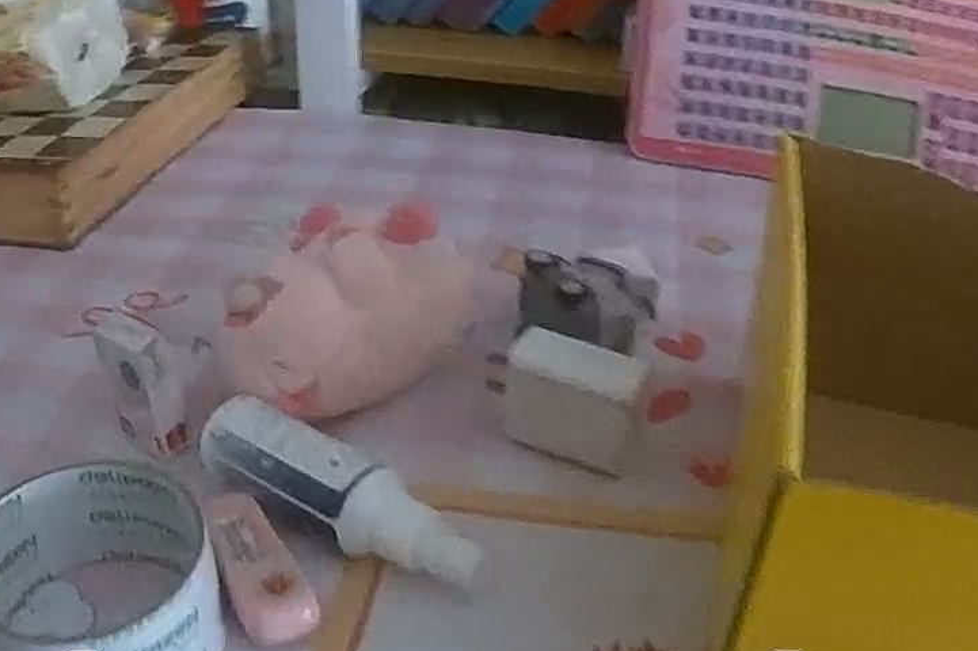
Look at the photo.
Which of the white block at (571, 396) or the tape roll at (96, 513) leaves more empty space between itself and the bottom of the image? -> the white block
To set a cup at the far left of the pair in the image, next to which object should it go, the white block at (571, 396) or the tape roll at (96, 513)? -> the tape roll
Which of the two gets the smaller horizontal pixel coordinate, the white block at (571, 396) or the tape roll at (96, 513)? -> the tape roll
